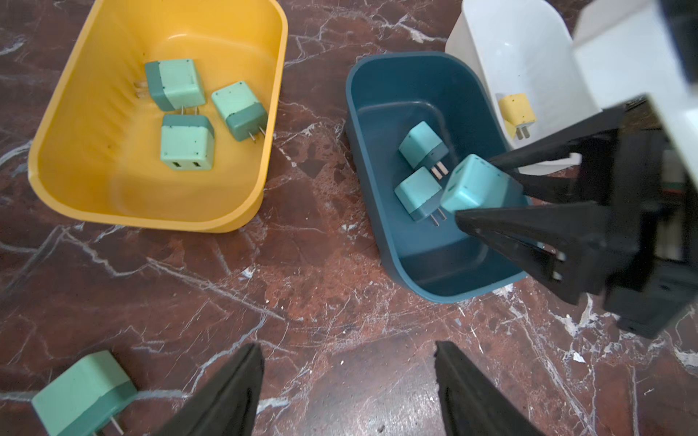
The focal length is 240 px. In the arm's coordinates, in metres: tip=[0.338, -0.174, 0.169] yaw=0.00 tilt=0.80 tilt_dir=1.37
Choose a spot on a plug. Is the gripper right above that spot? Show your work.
Plug: pixel (422, 147)
Going straight down, the gripper lands at: (316, 322)
Error right in the image ≈ 0.110 m
Error up in the image ≈ 0.171 m
Image right, in the arm's axes = (cos(yaw), sin(yaw)) = (cos(0.00), sin(0.00)) = (1.000, 0.000)
Image up, in the arm's axes = (-sin(yaw), cos(yaw)) = (0.000, 1.000)
Move = error right · image right + error up · image up = 0.110 · (1.000, 0.000) + 0.171 · (0.000, 1.000) = (0.110, 0.171) m
Target = tip + move = (0.338, -0.174) + (0.110, 0.171) = (0.448, -0.003) m
Distance to move = √(0.110² + 0.171²) = 0.203 m
Lined up (within 0.02 m)? 0.203 ≥ 0.02, so no
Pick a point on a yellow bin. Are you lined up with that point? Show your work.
Yellow bin: pixel (100, 177)
Going straight down, the gripper lands at: (316, 322)
Error right in the image ≈ -0.201 m
Error up in the image ≈ 0.121 m
Image right, in the arm's axes = (cos(yaw), sin(yaw)) = (cos(0.00), sin(0.00)) = (1.000, 0.000)
Image up, in the arm's axes = (-sin(yaw), cos(yaw)) = (0.000, 1.000)
Move = error right · image right + error up · image up = -0.201 · (1.000, 0.000) + 0.121 · (0.000, 1.000) = (-0.201, 0.121) m
Target = tip + move = (0.338, -0.174) + (-0.201, 0.121) = (0.137, -0.053) m
Distance to move = √((-0.201)² + 0.121²) = 0.235 m
Lined up (within 0.02 m)? 0.235 ≥ 0.02, so no
